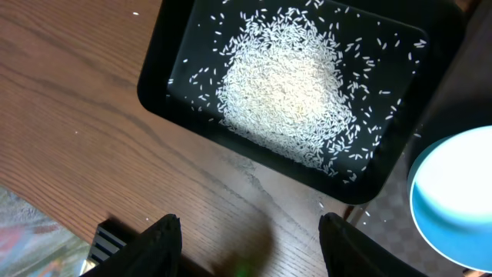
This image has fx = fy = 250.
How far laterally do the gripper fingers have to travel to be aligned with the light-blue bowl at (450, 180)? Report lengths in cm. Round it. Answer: Right 20cm.
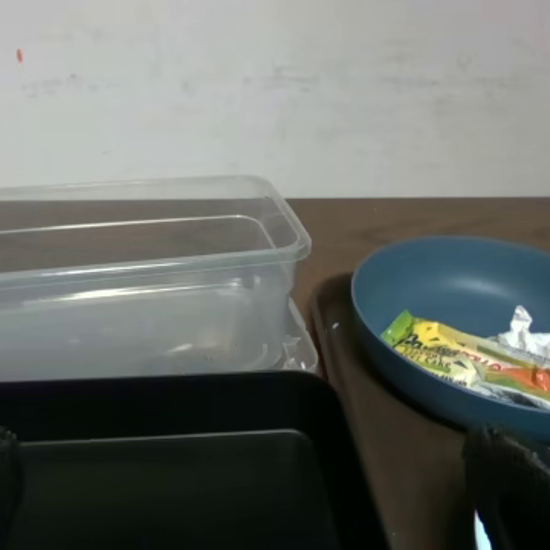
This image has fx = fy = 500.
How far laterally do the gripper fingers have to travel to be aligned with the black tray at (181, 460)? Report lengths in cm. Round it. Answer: Left 3cm.
